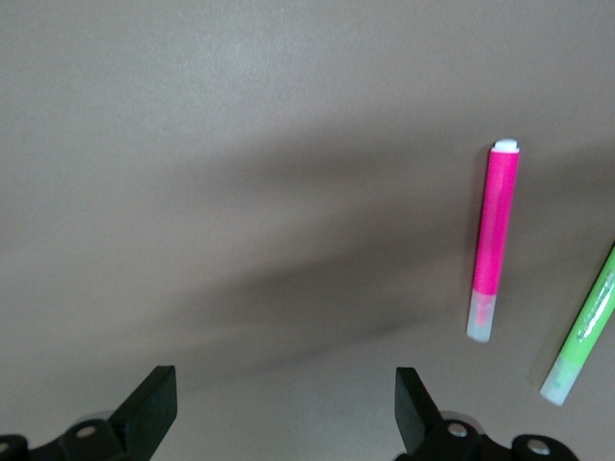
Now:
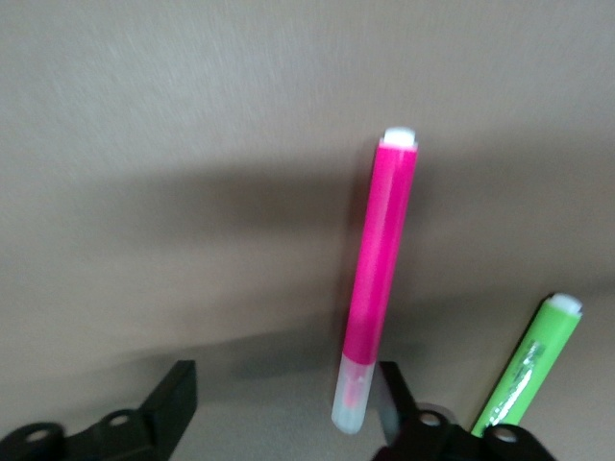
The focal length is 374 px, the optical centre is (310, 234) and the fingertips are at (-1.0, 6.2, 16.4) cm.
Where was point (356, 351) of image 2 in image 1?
[483, 287]
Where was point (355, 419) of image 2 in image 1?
[485, 333]
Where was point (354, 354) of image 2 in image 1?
[482, 289]
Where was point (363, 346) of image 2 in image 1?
[489, 283]
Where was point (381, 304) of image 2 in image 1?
[499, 255]
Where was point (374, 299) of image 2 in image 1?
[494, 253]
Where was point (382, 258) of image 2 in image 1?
[498, 229]
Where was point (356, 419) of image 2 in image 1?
[486, 333]
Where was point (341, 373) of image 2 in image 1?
[473, 303]
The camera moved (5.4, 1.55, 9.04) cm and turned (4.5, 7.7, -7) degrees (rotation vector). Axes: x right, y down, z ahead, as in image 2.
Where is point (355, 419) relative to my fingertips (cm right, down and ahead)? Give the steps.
In image 1: (485, 333)
Lens distortion: small
Without the rotation = (485, 333) rotated by (-4.5, -7.7, 7) degrees = (416, 377)
Parallax in x = 416 − 355 = 61 px
Pixels from centre = 416 − 310 = 106 px
Depth = (focal length × move right − pixels from centre × move ahead) ÷ parallax = (374 × 5.4 − 106 × 9.04) ÷ 61 = (2019.6 − 958.24) ÷ 61 = 1061.36 ÷ 61 = 17.4 cm
Right of the camera = (x − centre x) × depth ÷ focal length = (355 − 310) × 17.4 ÷ 374 = 2.1 cm
Down from the camera = (y − centre y) × depth ÷ focal length = (419 − 234) × 17.4 ÷ 374 = 8.6 cm
From the fingertips = (right, down, depth) − fingertips = (2.1, 8.6, 17.4) − (-1.0, 6.2, 16.4) = (3.1, 2.4, 1.0) cm
Between the fingers? no
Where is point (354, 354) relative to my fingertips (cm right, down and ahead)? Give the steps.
In image 1: (482, 289)
Lens distortion: small
Without the rotation = (482, 289) rotated by (-4.5, -7.7, 7) degrees = (417, 333)
Parallax in x = 417 − 354 = 63 px
Pixels from centre = 417 − 310 = 107 px
Depth = (focal length × move right − pixels from centre × move ahead) ÷ parallax = (374 × 5.4 − 107 × 9.04) ÷ 63 = (2019.6 − 967.28) ÷ 63 = 1052.32 ÷ 63 = 16.7 cm
Right of the camera = (x − centre x) × depth ÷ focal length = (354 − 310) × 16.7 ÷ 374 = 2.0 cm
Down from the camera = (y − centre y) × depth ÷ focal length = (354 − 234) × 16.7 ÷ 374 = 5.4 cm
From the fingertips = (right, down, depth) − fingertips = (2.0, 5.4, 16.7) − (-1.0, 6.2, 16.4) = (3.0, -0.8, 0.3) cm
Between the fingers? maybe
